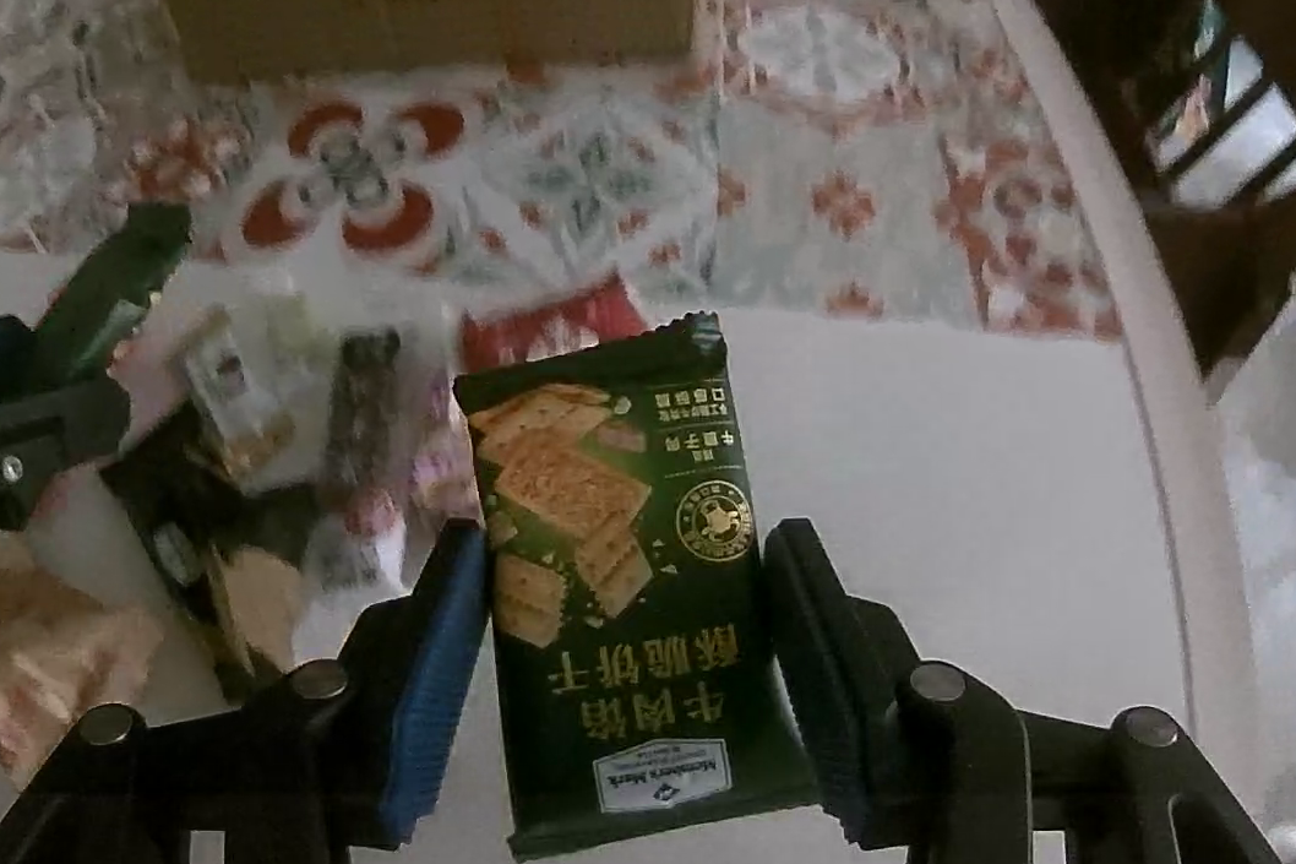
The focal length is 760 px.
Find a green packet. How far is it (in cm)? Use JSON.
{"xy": [632, 644], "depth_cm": 10.2}
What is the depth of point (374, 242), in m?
0.246
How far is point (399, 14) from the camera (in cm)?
27.4
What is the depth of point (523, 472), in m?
0.115
